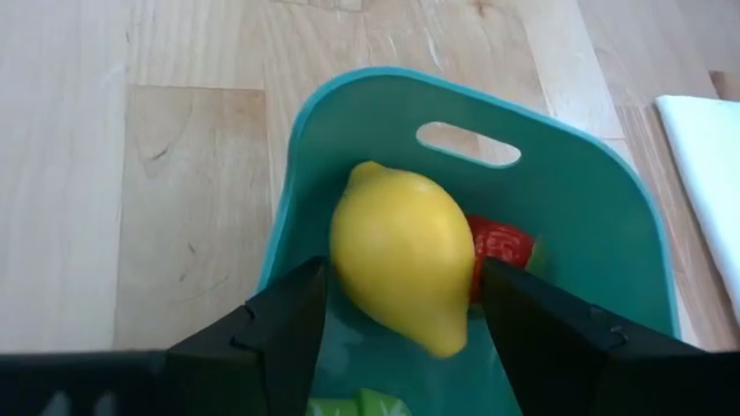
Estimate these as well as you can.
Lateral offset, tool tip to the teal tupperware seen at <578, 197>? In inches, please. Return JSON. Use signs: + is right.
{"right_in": 2.1}

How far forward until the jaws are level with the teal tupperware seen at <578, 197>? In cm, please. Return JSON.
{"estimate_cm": 1.3}

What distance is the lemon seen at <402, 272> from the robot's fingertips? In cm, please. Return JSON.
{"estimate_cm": 1.0}

